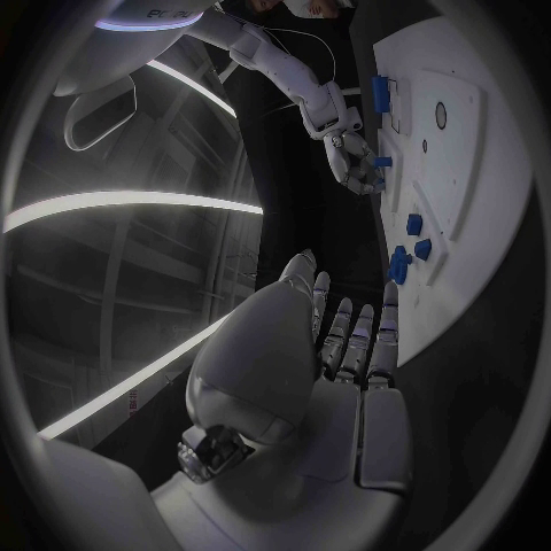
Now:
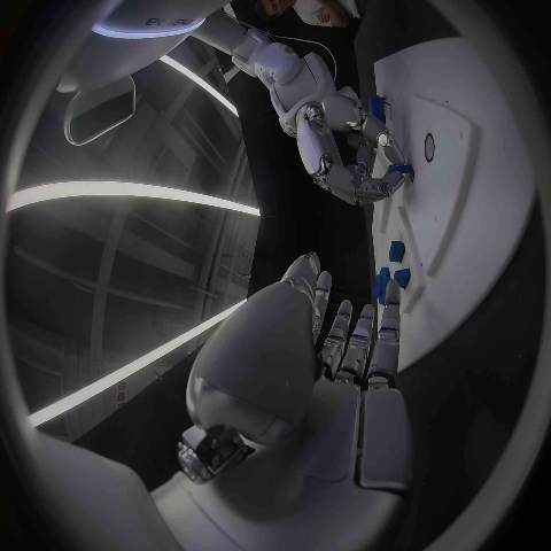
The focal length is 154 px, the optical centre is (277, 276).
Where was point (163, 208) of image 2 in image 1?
[165, 214]
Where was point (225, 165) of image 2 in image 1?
[225, 167]
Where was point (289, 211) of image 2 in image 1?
[292, 206]
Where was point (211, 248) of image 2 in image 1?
[216, 250]
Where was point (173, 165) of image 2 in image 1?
[173, 171]
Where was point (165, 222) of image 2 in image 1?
[168, 227]
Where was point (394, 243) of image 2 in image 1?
[411, 216]
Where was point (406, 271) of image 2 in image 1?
[427, 241]
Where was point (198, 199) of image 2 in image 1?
[199, 202]
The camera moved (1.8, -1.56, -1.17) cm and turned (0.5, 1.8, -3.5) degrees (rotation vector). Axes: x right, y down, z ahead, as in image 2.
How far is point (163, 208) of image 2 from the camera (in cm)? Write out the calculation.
In image 1: (165, 214)
Lens distortion: too large to triangulate
Depth by eye: about 175.1 cm
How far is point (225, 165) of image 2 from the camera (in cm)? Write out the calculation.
In image 1: (225, 167)
Lens distortion: too large to triangulate
Depth by eye: about 262.1 cm
